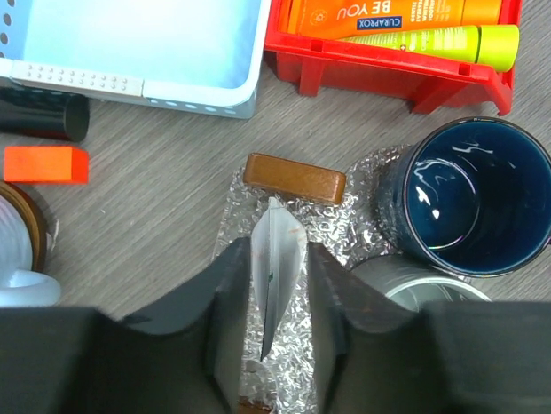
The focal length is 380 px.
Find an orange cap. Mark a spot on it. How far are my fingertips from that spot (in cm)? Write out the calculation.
Where the fingertips would meet: pixel (275, 249), depth: about 14.9 cm
Orange cap: pixel (481, 13), depth: about 24.9 cm
Ahead = object depth - fingertip depth = 24.9 - 14.9 = 10.0 cm
Right of the fingertips: about 13.2 cm
Down from the fingertips: about -14.2 cm
Total distance = sqrt(ahead^2 + right^2 + down^2) = sqrt(10.0^2 + 13.2^2 + (-14.2)^2) = 21.8 cm
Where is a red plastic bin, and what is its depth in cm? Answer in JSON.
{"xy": [313, 62], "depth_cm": 24.4}
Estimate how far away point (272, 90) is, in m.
0.306
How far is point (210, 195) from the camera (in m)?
0.301
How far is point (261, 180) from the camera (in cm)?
22.1
